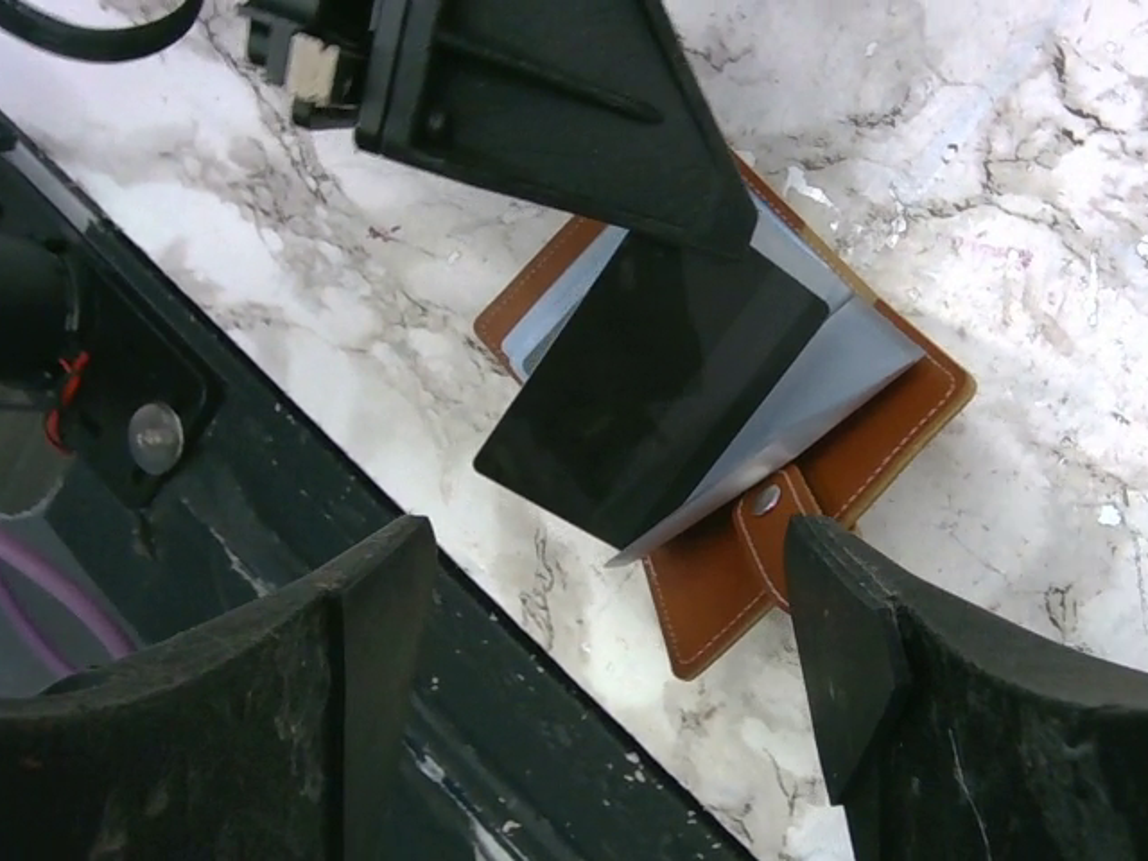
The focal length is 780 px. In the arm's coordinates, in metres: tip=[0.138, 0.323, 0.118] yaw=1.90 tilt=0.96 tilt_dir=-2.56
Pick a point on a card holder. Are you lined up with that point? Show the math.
Card holder: at (716, 569)
Going straight down, the gripper lands at: (687, 513)
Error right in the image: about 0.007 m
Error up in the image: about -0.015 m
Image right, in the arm's axes = (cos(yaw), sin(yaw)) = (cos(1.90), sin(1.90)) = (-0.323, 0.946)
Image up, in the arm's axes = (-sin(yaw), cos(yaw)) = (-0.946, -0.323)
Move = error right * image right + error up * image up = 0.007 * (-0.323, 0.946) + (-0.015) * (-0.946, -0.323) = (0.012, 0.011) m
Target = tip + move = (0.138, 0.323) + (0.012, 0.011) = (0.150, 0.334) m
Length of the move = sqrt(0.012^2 + 0.011^2) = 0.016 m
Lined up (within 0.02 m)? 0.016 < 0.02, so yes
